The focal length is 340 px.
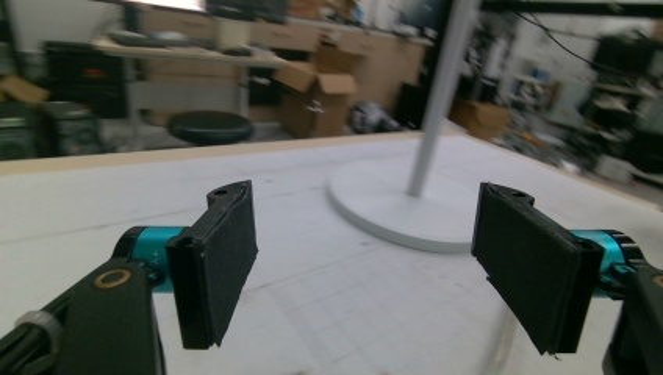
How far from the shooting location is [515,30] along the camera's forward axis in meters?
3.608

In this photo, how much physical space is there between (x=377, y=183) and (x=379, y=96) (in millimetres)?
3180

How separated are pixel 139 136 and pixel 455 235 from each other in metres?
1.982

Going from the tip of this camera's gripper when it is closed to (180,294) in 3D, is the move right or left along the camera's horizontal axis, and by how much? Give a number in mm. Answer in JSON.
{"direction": "left", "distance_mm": 40}

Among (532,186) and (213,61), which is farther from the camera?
(213,61)

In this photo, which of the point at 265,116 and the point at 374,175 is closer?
the point at 374,175

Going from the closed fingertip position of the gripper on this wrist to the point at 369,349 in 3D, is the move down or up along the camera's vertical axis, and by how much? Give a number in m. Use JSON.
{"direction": "down", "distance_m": 0.097}

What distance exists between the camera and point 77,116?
1.448 meters

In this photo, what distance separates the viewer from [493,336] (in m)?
0.241

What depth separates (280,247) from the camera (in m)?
0.302

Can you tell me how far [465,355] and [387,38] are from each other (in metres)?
3.432

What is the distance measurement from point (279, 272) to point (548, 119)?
16.740 feet

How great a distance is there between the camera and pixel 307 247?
1.008 ft

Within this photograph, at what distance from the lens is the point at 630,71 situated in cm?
273.9

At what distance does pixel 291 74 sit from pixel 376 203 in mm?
2290

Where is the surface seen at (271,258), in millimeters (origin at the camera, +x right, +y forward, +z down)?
(-51, 287, 60)

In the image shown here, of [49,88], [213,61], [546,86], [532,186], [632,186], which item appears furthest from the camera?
[546,86]

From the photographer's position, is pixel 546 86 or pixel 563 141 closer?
pixel 563 141

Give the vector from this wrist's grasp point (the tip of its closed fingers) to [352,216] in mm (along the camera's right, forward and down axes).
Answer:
(12, 240, 22)

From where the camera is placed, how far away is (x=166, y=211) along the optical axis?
0.327m

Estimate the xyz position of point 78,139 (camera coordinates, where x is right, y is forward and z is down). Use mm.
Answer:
(-1100, 1465, -208)

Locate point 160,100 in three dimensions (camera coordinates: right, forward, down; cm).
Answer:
(-97.8, 192.6, -49.6)

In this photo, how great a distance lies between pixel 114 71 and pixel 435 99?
276.1cm

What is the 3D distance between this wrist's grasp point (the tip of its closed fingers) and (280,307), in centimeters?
15.5

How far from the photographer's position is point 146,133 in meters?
1.936

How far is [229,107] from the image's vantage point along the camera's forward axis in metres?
2.131

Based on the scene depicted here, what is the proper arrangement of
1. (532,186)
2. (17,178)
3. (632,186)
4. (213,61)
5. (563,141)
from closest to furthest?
1. (17,178)
2. (532,186)
3. (213,61)
4. (632,186)
5. (563,141)
